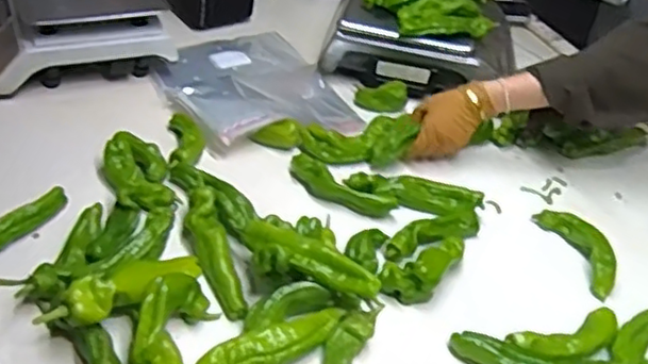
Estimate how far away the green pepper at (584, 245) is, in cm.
88.0
